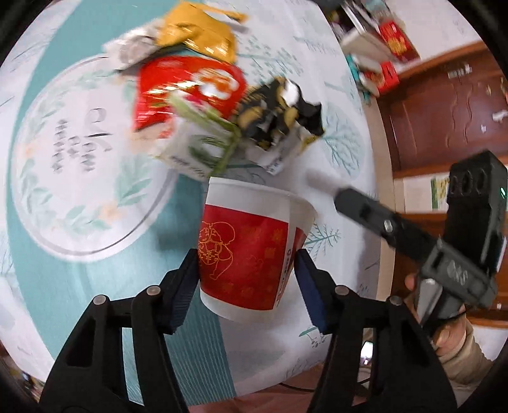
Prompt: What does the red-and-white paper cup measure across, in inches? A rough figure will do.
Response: 2

